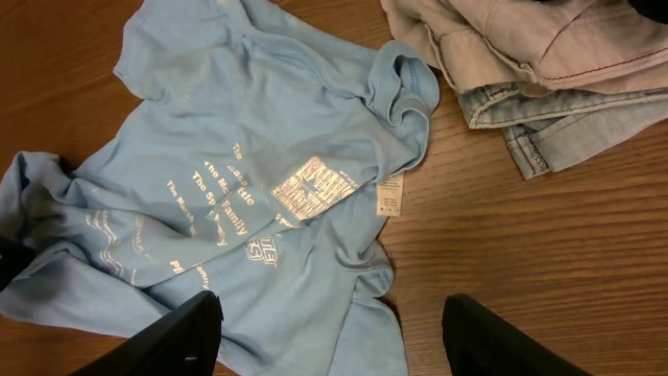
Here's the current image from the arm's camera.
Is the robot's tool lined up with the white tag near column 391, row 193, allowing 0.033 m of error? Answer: No
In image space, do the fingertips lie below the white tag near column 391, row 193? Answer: Yes
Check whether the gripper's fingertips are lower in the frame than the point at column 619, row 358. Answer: No
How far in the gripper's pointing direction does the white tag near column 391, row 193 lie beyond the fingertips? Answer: 0.196 m
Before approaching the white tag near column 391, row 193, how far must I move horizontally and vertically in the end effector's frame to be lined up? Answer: Right: 0.052 m, then down: 0.058 m
